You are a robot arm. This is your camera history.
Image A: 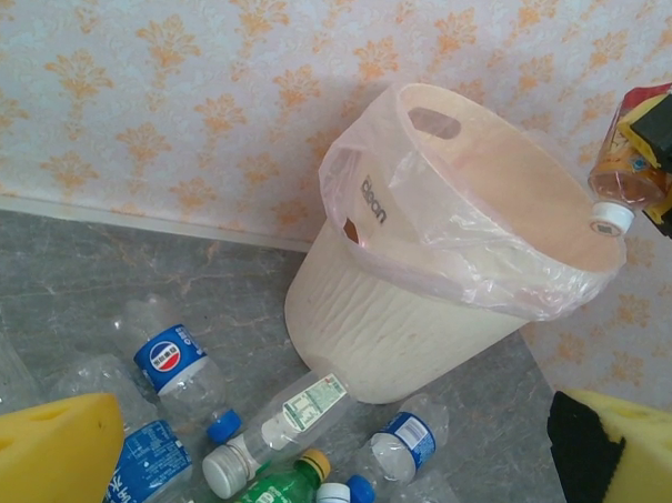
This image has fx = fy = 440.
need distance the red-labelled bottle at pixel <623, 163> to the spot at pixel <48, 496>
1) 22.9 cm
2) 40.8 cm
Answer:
2)
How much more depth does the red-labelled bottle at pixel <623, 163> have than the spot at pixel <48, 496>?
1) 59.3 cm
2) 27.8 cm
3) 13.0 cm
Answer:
2)
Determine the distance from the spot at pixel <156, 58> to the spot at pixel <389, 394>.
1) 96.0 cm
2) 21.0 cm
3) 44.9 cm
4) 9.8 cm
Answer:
3)
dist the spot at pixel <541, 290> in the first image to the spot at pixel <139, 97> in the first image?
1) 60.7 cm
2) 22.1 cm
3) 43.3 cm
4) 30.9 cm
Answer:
3)
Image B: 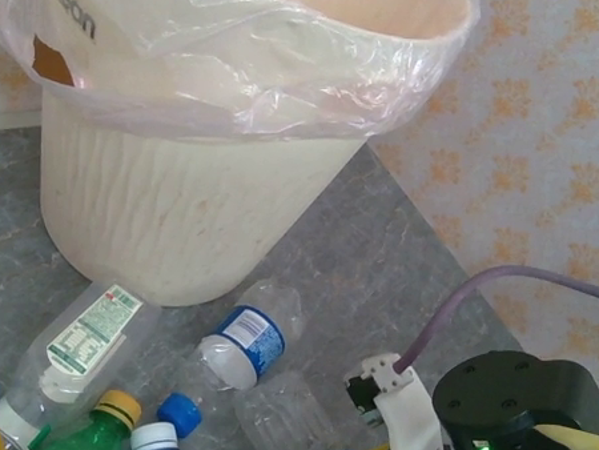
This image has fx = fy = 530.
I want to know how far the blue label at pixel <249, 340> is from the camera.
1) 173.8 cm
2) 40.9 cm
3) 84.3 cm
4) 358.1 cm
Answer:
2)
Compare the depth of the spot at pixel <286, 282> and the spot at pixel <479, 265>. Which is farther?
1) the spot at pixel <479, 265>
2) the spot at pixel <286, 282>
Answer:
1)
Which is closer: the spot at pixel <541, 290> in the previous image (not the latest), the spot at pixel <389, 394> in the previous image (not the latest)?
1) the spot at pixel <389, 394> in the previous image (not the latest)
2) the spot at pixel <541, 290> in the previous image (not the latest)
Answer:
2)
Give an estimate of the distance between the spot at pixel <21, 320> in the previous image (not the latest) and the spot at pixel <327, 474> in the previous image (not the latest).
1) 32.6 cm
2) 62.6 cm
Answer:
1)
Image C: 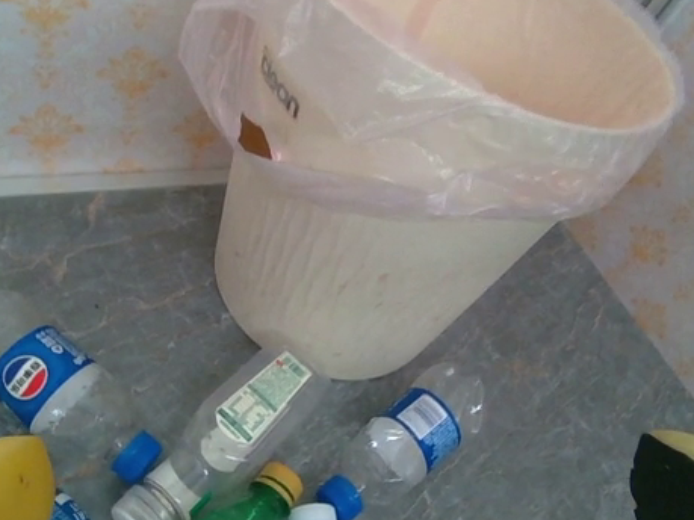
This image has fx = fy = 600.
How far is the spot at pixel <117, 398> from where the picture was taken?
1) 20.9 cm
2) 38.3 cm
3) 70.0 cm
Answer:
2)
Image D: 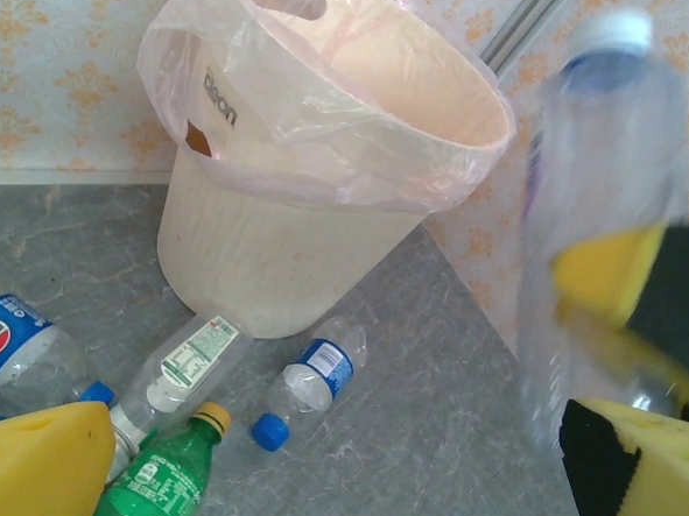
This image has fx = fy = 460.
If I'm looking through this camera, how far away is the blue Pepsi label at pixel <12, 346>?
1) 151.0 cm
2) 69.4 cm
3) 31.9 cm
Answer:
3)
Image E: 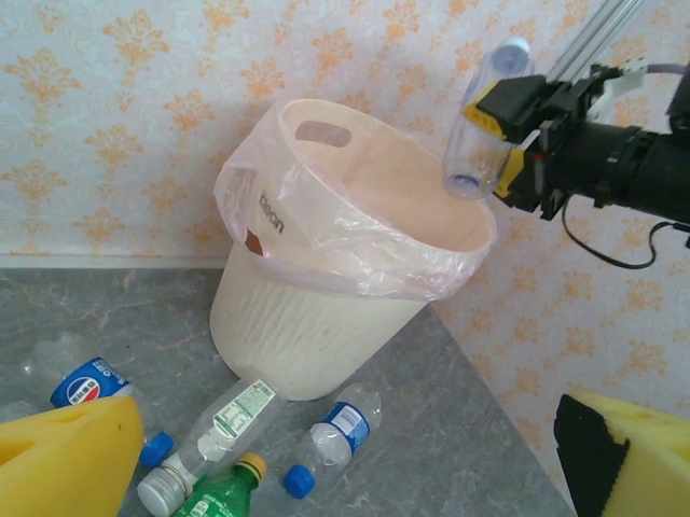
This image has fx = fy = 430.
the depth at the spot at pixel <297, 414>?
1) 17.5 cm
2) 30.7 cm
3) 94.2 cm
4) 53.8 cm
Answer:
4)
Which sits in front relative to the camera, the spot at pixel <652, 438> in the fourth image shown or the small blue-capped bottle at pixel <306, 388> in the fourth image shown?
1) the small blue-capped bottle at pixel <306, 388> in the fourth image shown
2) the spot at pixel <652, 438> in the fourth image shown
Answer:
2)
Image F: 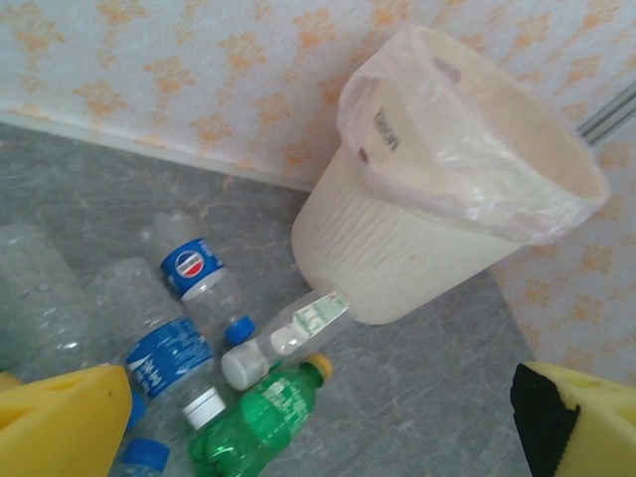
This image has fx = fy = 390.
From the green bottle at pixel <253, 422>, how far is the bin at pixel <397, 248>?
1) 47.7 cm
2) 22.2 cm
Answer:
2)
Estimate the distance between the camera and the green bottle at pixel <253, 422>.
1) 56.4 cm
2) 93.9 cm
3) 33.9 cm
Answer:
3)
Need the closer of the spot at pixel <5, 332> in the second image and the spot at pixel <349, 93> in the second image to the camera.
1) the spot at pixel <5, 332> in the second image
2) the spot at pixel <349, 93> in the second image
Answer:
2)
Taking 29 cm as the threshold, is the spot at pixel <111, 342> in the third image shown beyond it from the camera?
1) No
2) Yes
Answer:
2)
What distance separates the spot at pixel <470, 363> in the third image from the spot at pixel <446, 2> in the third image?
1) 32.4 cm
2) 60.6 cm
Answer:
1)
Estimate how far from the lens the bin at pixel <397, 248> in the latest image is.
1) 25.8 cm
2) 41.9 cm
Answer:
2)
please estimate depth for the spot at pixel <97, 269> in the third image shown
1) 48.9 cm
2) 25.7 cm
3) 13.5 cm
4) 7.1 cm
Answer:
1)
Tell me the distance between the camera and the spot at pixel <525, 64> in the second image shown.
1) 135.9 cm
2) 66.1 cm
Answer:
2)
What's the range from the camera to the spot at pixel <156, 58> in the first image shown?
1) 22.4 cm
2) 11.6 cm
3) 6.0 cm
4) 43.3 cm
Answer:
4)
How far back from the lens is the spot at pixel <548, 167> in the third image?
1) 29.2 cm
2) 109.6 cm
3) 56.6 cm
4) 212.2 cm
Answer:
1)
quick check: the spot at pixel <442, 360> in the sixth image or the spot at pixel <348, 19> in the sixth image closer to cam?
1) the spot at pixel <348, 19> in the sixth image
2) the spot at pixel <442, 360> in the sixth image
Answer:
1)
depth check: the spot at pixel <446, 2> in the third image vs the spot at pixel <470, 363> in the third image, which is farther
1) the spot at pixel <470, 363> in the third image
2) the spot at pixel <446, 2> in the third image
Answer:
1)
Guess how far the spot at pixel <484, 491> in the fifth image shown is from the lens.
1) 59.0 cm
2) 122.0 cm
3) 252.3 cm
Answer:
1)
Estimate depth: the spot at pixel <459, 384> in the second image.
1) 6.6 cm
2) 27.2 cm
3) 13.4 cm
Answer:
2)
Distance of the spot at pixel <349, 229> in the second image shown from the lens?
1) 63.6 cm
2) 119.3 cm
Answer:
1)
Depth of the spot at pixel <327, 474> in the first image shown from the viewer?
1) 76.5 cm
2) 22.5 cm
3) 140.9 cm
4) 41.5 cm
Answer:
4)
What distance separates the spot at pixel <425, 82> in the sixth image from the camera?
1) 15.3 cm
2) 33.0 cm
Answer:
2)
